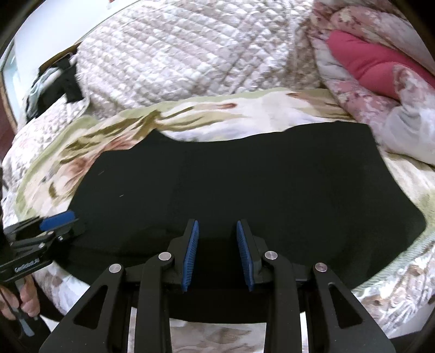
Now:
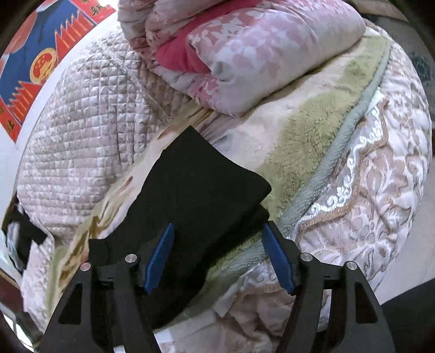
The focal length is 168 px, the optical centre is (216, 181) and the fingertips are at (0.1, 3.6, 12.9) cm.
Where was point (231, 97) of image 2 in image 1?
[398, 136]
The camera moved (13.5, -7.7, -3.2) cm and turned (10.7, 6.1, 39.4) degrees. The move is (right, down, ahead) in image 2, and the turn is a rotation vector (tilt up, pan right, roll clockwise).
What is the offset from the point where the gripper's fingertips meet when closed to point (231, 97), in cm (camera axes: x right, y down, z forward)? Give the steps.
Match in image 1: (398, 136)
Lens distortion: too large to triangulate
Depth by eye ≈ 20.4 cm
Right of the camera ≈ 2.0 cm
Down from the camera ≈ -11.4 cm
Offset = (right, down, depth) - fingertips = (2.0, -11.4, 20.4) - (0.1, 3.6, 12.9) = (1.9, -15.0, 7.5) cm
Between the fingers? no
